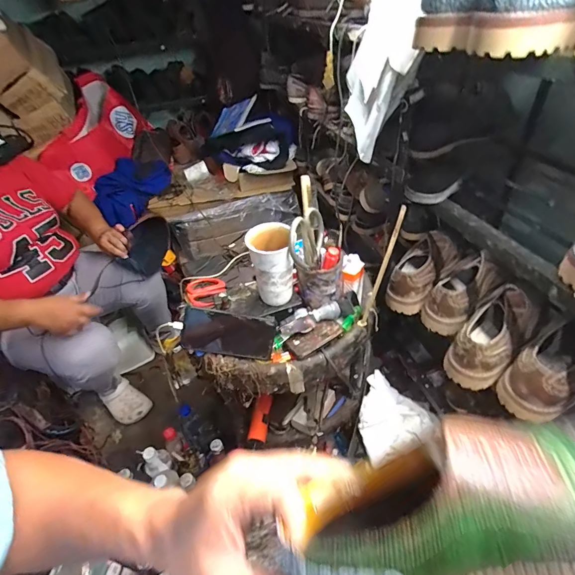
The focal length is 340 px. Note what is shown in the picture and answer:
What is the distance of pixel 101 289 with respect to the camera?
39.06 inches

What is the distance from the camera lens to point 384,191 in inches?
32.47

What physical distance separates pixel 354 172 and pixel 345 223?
14.1cm

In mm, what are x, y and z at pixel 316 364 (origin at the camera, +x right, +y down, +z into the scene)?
(50, 133, 592)

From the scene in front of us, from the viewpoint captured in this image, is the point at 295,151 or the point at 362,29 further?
the point at 295,151

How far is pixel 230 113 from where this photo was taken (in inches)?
50.79

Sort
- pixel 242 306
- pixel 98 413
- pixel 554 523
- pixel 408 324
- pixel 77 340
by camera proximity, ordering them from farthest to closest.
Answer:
pixel 98 413 > pixel 408 324 > pixel 77 340 > pixel 242 306 > pixel 554 523

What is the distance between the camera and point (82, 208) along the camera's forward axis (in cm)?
102.1

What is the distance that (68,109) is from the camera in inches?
45.18

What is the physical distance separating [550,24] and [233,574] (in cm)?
55.7

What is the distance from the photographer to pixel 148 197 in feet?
4.281

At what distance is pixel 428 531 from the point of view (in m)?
0.188

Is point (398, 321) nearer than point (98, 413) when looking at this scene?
Yes

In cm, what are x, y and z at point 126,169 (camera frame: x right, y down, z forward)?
(-59.3, -43.2, 125.7)

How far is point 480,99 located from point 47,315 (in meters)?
1.093

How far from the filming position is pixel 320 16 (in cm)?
89.6

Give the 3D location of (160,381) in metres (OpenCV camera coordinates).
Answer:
(-0.442, 0.327, 1.194)

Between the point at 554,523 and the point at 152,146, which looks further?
the point at 152,146

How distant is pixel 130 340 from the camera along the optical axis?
124.0 cm

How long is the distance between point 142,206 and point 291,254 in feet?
3.076

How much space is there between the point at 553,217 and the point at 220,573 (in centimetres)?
89.5

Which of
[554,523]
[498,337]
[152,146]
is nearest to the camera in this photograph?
[554,523]

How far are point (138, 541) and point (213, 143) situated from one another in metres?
1.291
